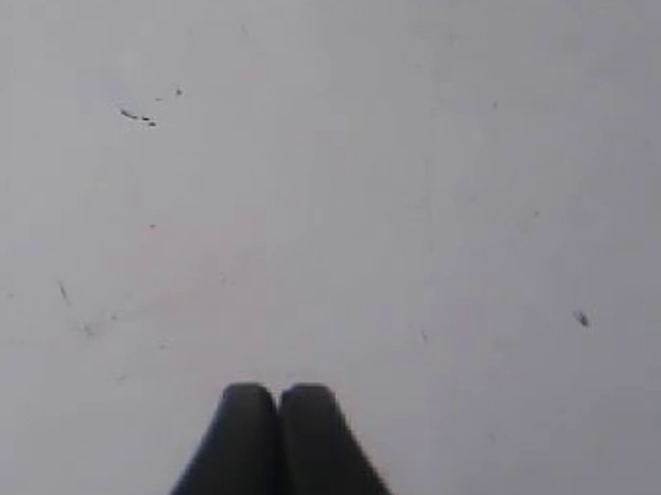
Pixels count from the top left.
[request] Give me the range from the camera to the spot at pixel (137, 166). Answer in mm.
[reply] approximately 296 millimetres
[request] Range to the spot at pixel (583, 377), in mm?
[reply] approximately 247 millimetres
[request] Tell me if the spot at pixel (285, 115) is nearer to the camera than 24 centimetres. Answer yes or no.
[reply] no
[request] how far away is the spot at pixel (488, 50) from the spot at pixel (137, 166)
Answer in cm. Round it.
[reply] approximately 12 centimetres
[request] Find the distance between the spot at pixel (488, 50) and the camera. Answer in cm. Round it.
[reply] approximately 33 centimetres
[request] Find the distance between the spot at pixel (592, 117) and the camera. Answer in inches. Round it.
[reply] approximately 12 inches
